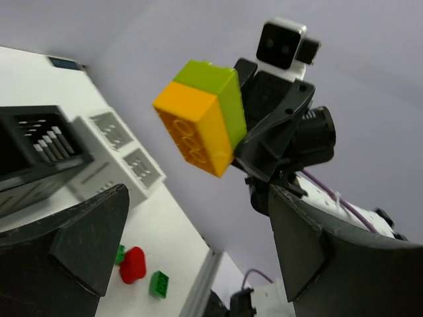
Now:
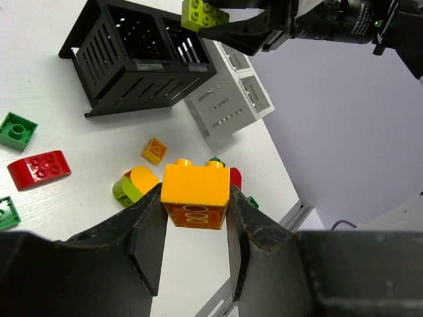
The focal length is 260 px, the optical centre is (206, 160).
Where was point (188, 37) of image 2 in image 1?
[54, 126]
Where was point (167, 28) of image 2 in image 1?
[24, 122]
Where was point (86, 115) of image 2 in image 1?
out of view
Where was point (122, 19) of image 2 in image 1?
out of view
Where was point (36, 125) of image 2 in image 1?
out of view
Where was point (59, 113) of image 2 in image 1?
out of view
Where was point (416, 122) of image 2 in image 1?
hidden
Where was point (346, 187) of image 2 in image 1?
[247, 226]
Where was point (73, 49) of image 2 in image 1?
out of view
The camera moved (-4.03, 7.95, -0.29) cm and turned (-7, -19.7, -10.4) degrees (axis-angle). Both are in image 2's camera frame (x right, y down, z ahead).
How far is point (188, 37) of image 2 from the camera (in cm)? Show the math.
Match in image 1: (54, 126)
Lens distortion: small
With the camera's turn undone = (54, 126) rotated by (7, 19.7, 10.4) degrees = (165, 82)
Disparity in y = 82 - 37 = 45 px
Pixels from centre = 82 - 160 = -78 px
Depth = (focal length * move down - pixels from centre * move ahead) / disparity = (260 * 7.95 - (-78) * (-0.29)) / 45 = (2067 - 22.62) / 45 = 2044.38 / 45 = 45.4 cm
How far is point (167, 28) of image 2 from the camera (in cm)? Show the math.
Match in image 1: (24, 122)
Lens distortion: small
With the camera's turn undone = (24, 122) rotated by (7, 19.7, 10.4) degrees = (142, 76)
Disparity in y = 76 - 28 = 48 px
Pixels from centre = 76 - 160 = -84 px
Depth = (focal length * move down - pixels from centre * move ahead) / disparity = (260 * 7.95 - (-84) * (-0.29)) / 48 = (2067 - 24.36) / 48 = 2042.64 / 48 = 42.6 cm
